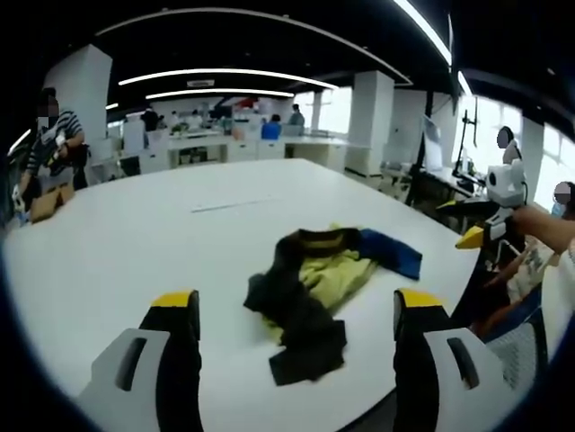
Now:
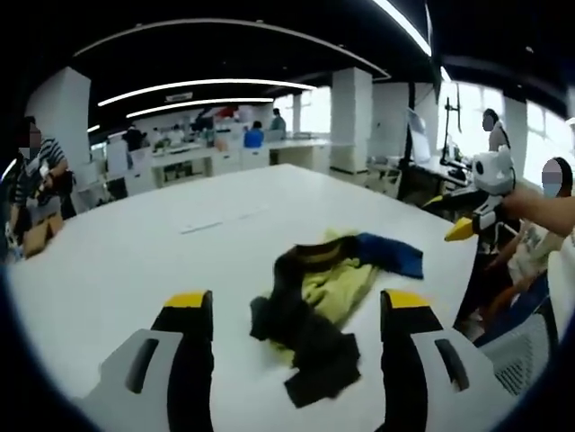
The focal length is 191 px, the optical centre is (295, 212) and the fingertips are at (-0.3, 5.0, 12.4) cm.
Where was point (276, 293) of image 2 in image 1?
[274, 272]
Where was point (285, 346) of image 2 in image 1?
[276, 324]
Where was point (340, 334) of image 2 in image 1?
[332, 320]
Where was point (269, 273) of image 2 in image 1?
[271, 255]
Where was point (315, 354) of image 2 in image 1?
[303, 334]
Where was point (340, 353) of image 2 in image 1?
[326, 337]
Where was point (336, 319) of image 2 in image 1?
[329, 304]
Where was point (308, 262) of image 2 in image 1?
[309, 247]
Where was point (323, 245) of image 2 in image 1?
[326, 232]
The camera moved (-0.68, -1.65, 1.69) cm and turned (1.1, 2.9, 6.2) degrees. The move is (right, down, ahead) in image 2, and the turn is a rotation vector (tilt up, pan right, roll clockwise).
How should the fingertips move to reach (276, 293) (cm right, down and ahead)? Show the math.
Same point in image 1: (274, 272)
Lens distortion: too large to triangulate
Depth by eye ~ 21.5 cm
Right of the camera ~ -2.3 cm
Down from the camera ~ 9.8 cm
From the fingertips = (right, down, depth) - fingertips = (-2.3, 9.8, 21.5) - (-0.3, 5.0, 12.4) = (-2.0, 4.8, 9.1) cm
Would closing now pinch that exact spot? no
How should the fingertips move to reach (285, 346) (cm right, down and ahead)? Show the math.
Same point in image 1: (276, 324)
Lens distortion: too large to triangulate
Depth by eye ~ 20.0 cm
Right of the camera ~ -1.3 cm
Down from the camera ~ 17.2 cm
From the fingertips = (right, down, depth) - fingertips = (-1.3, 17.2, 20.0) - (-0.3, 5.0, 12.4) = (-1.0, 12.2, 7.6) cm
Would closing now pinch that exact spot? no
